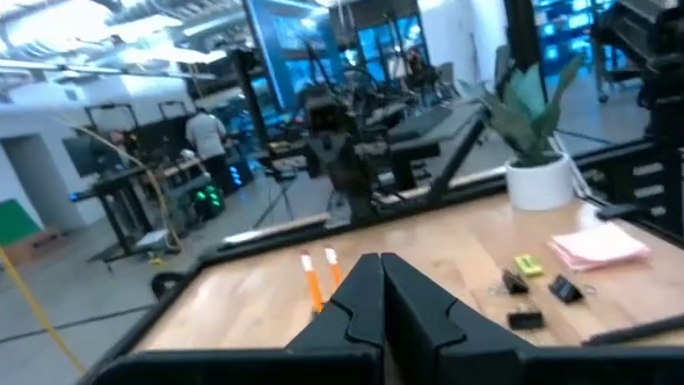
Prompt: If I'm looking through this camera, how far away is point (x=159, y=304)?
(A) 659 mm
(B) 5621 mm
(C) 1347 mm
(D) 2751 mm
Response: (A) 659 mm

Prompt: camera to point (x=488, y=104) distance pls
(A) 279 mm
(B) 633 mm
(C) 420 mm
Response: (B) 633 mm

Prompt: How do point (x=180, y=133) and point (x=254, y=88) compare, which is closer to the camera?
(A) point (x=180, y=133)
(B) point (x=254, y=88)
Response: (B) point (x=254, y=88)

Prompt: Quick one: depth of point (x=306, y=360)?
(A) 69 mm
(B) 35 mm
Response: (B) 35 mm

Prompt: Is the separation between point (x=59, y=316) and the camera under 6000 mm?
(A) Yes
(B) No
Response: (A) Yes

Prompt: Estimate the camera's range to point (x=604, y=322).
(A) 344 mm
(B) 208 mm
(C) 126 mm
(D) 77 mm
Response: (A) 344 mm

